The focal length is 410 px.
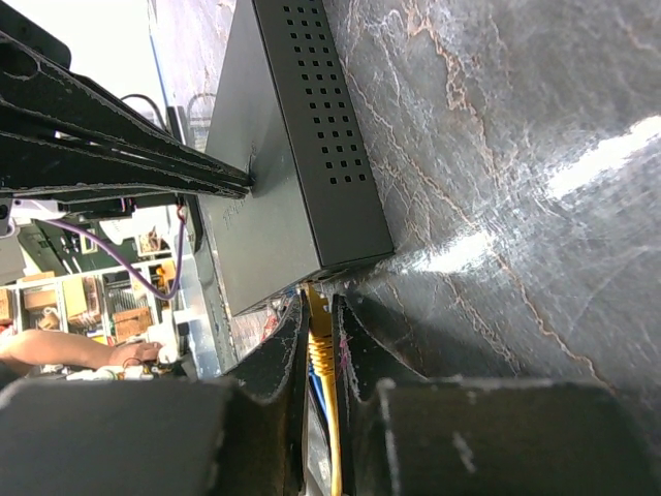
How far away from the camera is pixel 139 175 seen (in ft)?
0.43

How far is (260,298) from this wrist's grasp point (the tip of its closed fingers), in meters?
0.04

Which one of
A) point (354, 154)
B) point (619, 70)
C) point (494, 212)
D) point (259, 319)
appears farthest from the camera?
point (259, 319)

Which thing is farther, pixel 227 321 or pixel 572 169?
pixel 227 321

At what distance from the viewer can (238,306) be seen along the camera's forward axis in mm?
224

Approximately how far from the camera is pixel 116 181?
0.13m

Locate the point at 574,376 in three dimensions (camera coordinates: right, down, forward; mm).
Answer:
(47, 24, 76)

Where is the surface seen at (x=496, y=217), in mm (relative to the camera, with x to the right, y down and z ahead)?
(36, -7, 86)

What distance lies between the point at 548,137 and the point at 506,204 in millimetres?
16

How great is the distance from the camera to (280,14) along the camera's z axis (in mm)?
129

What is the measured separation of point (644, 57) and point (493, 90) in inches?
1.07

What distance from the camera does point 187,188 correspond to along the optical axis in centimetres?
14.5

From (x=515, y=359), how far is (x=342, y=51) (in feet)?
0.34

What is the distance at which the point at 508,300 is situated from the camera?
8.7cm

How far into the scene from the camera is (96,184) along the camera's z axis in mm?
124

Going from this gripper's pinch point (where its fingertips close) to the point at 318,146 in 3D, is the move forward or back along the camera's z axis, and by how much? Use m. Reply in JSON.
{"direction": "back", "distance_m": 0.028}

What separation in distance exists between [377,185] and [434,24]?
0.05 metres

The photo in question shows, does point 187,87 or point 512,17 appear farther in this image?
point 187,87

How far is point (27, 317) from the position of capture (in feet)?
10.71

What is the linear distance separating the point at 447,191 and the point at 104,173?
0.337 feet

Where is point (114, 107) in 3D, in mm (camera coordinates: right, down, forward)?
(-66, -44, 124)

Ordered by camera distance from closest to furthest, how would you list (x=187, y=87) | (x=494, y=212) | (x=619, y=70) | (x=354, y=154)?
(x=619, y=70) → (x=494, y=212) → (x=354, y=154) → (x=187, y=87)

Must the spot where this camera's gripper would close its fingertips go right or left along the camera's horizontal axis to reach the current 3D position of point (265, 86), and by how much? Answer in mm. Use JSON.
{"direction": "left", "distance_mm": 18}

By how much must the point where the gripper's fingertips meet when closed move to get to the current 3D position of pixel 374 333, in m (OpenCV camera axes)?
(0.018, 0.009, -0.005)

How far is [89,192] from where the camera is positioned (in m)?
0.16

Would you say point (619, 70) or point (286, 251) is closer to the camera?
point (619, 70)

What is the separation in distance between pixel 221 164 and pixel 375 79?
0.218 ft
